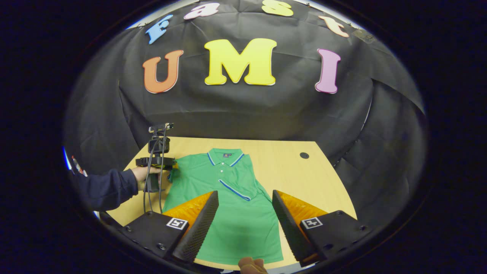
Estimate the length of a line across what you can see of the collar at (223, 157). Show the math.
Real size ≈ 16.5 cm
Opposite edges: (208, 157), (241, 157)
Apparent size = 241 − 208 = 33 px
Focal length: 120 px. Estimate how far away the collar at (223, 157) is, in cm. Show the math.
Depth = focal length × real size ÷ apparent size = 120 × 16.5 ÷ 33 = 60.0 cm
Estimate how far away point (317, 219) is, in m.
0.061
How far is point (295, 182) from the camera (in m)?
0.457
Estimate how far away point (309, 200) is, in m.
0.372
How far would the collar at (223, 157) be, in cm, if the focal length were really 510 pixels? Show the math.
Depth = focal length × real size ÷ apparent size = 510 × 16.5 ÷ 33 = 255.0 cm
